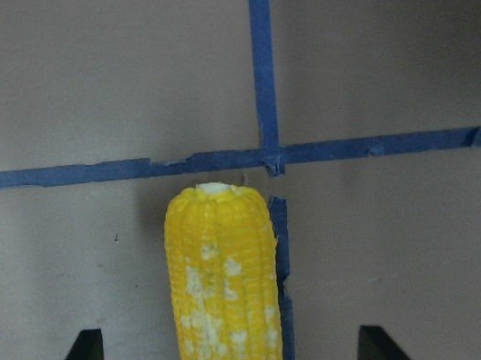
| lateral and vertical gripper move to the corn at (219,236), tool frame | left: 0.1 inches, up: 1.4 inches |
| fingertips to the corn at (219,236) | 1.5 inches |
